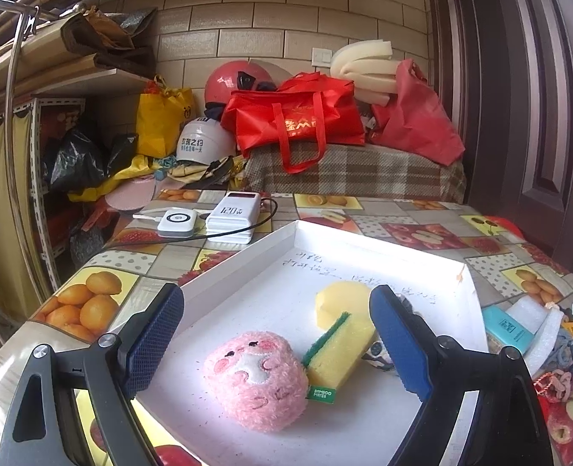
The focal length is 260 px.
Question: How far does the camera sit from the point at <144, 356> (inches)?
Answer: approximately 2.8 in

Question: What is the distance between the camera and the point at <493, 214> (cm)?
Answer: approximately 78.4 cm

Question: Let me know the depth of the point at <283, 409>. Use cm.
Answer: approximately 12.0 cm

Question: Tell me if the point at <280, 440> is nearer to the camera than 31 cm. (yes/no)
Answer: yes

